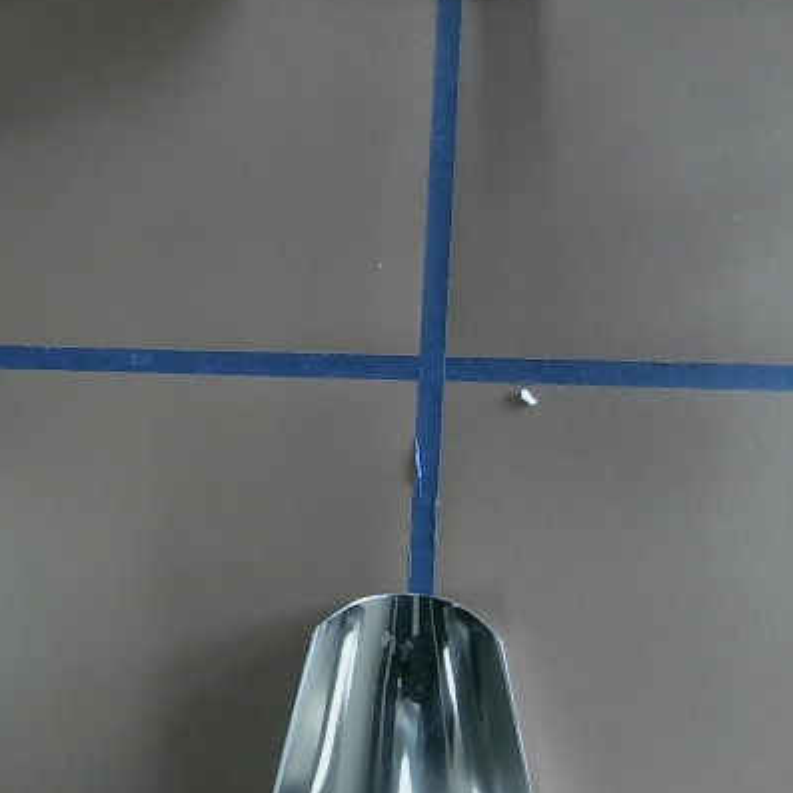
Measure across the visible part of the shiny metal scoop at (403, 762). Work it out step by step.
True span ≈ 8.6 cm
Opposite edges: (282, 762), (522, 762)
Span in pixels = 522 - 282 = 240 px
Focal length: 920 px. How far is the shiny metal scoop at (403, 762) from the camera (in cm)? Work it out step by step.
Depth = focal length · true span / span in pixels = 920 · 8.6 / 240 = 33.0 cm
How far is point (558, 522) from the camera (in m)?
0.358
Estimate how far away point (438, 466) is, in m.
0.365
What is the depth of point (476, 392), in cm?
36.6
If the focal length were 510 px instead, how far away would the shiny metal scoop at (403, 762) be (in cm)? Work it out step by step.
Depth = focal length · true span / span in pixels = 510 · 8.6 / 240 = 18.3 cm
